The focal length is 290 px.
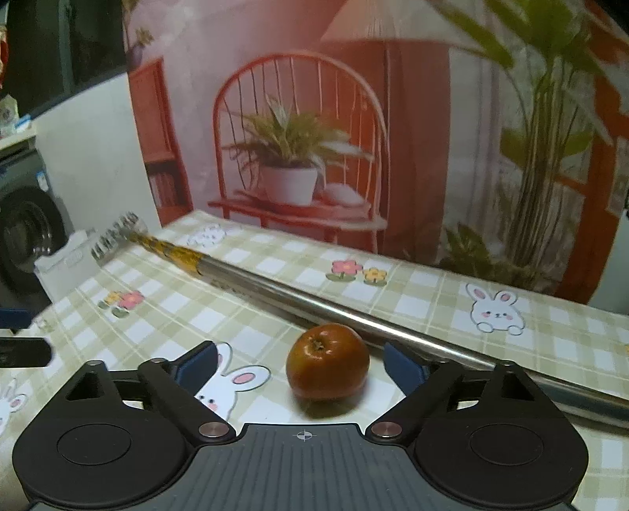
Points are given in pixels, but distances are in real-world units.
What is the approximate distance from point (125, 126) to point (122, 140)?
0.065 metres

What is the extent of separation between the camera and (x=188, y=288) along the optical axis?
0.396 meters

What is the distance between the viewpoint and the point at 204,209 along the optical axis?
81.6 cm

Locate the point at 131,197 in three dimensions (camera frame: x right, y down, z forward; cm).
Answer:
(-81.3, -36.7, 118.9)

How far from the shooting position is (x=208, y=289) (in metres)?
0.390

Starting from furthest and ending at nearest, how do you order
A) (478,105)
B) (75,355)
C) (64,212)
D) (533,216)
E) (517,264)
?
1. (64,212)
2. (517,264)
3. (533,216)
4. (478,105)
5. (75,355)

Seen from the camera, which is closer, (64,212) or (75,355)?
(75,355)

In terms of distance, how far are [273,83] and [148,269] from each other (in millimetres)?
443

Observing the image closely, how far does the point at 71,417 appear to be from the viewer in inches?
1.87

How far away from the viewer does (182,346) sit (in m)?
0.307

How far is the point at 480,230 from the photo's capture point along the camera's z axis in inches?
19.75

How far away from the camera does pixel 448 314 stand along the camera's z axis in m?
0.312

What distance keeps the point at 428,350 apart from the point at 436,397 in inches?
7.66

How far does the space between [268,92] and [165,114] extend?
0.348 m

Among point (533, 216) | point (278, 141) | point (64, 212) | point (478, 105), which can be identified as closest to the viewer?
point (478, 105)

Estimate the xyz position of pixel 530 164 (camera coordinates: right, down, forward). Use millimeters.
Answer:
(409, -197, 382)

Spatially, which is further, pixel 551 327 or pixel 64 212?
pixel 64 212

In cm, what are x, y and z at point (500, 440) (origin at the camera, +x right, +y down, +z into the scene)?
(4.2, 3.6, 4.5)

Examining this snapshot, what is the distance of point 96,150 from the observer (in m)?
1.068

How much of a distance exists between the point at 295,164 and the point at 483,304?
47.3 centimetres

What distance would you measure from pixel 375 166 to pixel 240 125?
0.325 meters

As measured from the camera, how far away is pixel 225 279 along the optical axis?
1.243ft

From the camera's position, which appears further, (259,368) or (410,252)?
(410,252)
